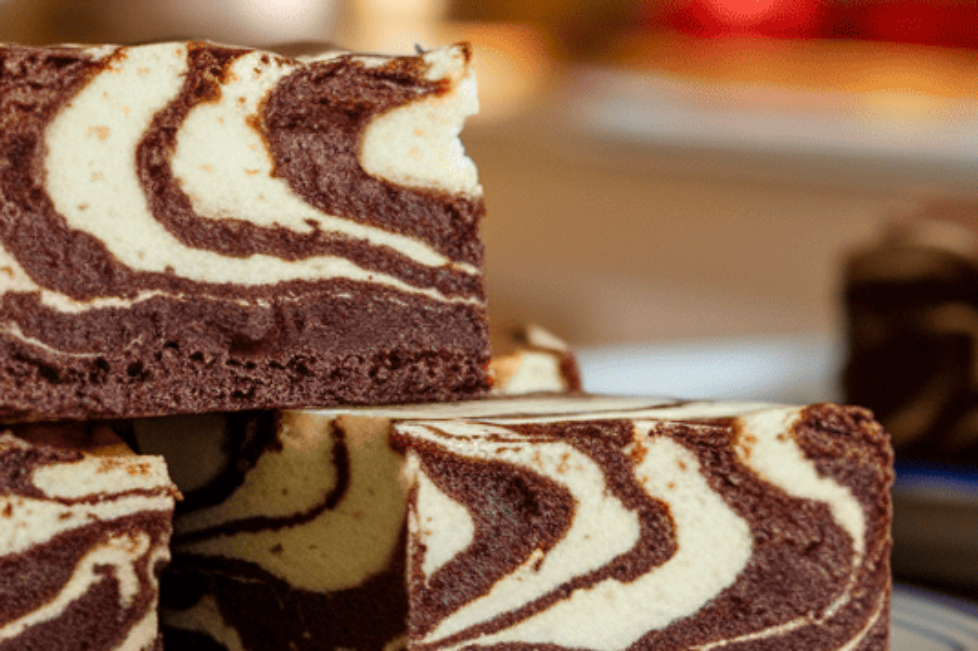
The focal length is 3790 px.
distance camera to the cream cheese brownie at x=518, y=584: 41.7 centimeters.
